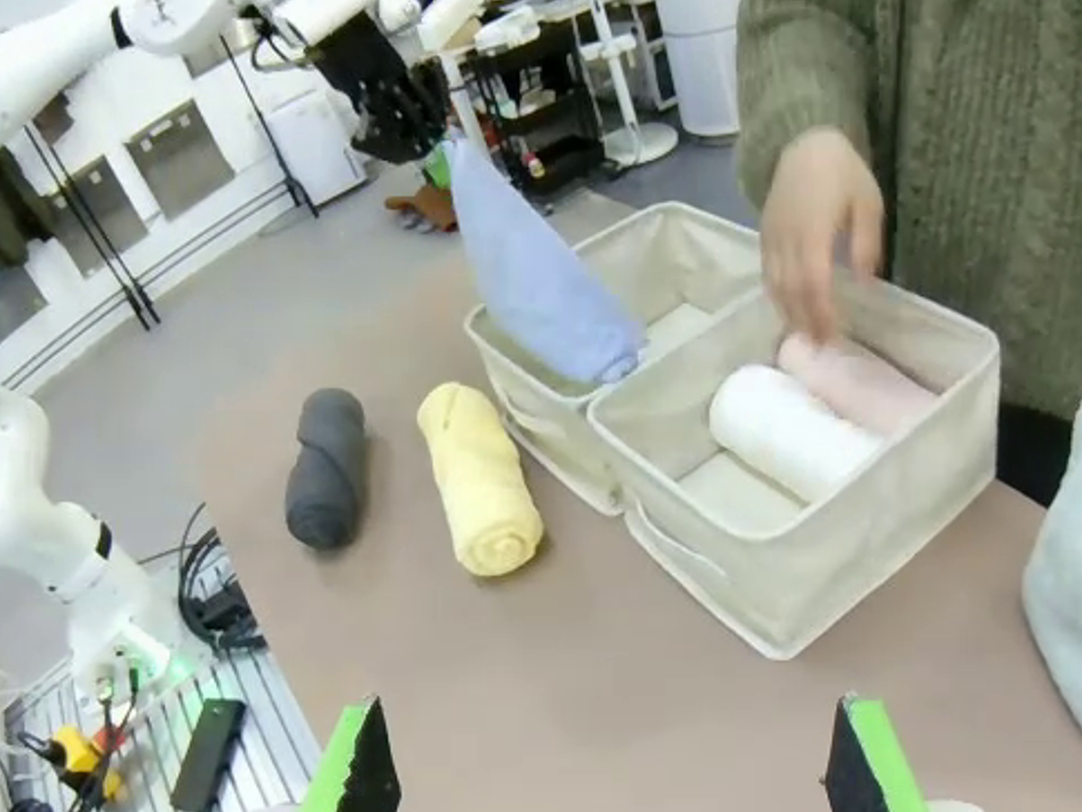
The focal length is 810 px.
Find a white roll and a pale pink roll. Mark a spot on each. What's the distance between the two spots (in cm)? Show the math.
White roll: at (764, 416), depth ≈ 68.2 cm
Pale pink roll: at (839, 371), depth ≈ 68.9 cm
Difference in the image plane ≈ 8.3 cm
Depth difference = 68.9 − 68.2 = 0.7 cm
Distance = √(difference in the image plane² + depth difference²) = √(8.3² + 0.7²) = 8.3 cm
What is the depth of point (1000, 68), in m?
0.493
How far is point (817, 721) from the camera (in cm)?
56.3
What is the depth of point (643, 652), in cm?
64.7
